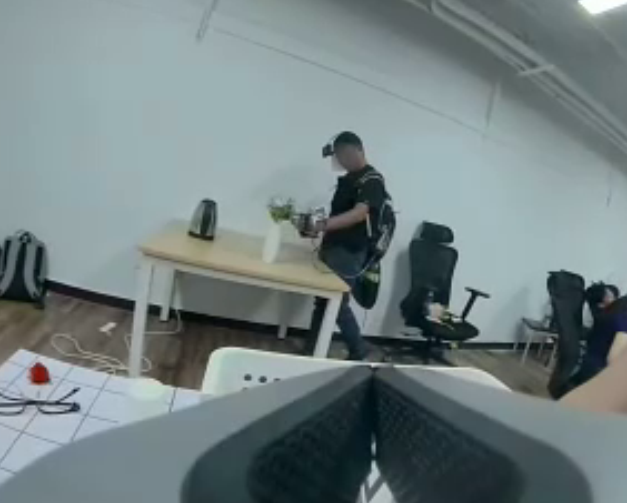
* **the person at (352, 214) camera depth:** 1.87 meters.
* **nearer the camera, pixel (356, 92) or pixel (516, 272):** Pixel (356, 92).
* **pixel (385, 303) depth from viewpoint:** 2.86 meters.
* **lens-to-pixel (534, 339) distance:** 3.33 meters.
